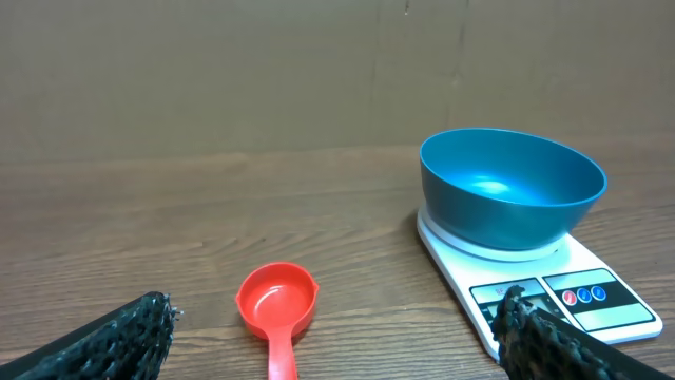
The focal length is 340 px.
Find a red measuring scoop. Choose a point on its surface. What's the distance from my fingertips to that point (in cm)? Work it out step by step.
Where the fingertips would meet: at (335, 312), depth ≈ 9.5 cm
Red measuring scoop: at (280, 288), depth ≈ 31.0 cm
Forward = object depth - fingertip depth = 31.0 - 9.5 = 21.5 cm
Right of the fingertips ≈ -5.2 cm
Down from the fingertips ≈ 5.5 cm
Straight-line distance = sqrt(forward^2 + right^2 + down^2) = sqrt(21.5^2 + (-5.2)^2 + 5.5^2) = 22.8 cm
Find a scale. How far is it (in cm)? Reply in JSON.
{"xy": [575, 288], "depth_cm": 30.1}
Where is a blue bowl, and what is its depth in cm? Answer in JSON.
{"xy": [512, 185], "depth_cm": 40.4}
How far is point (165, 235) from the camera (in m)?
0.399
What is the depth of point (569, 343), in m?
0.069
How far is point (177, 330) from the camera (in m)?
0.285
